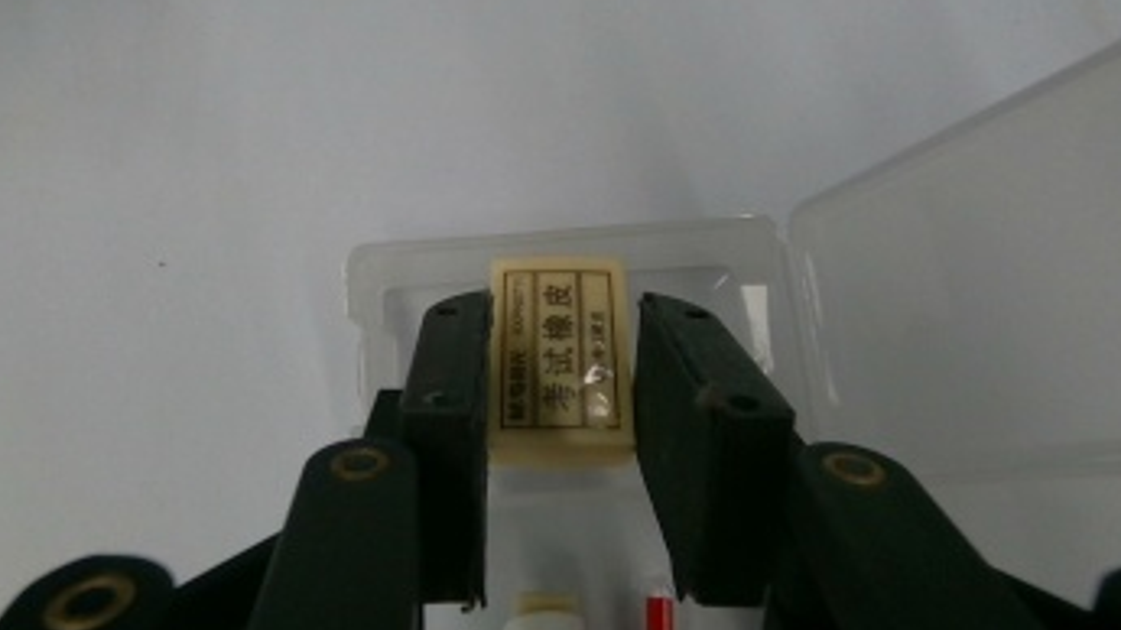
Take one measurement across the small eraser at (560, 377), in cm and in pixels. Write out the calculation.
Physical size ≈ 2.8 cm
Endpoints: (560, 258), (560, 466)
Apparent size = 466 − 258 = 208 px
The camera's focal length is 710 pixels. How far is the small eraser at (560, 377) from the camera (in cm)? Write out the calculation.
Depth = focal length × physical size / apparent size = 710 × 2.8 / 208 = 9.6 cm
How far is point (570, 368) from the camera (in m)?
0.092
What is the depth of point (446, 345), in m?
0.084
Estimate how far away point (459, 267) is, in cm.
13.7
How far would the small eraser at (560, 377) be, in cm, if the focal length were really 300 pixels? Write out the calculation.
Depth = focal length × physical size / apparent size = 300 × 2.8 / 208 = 4.0 cm
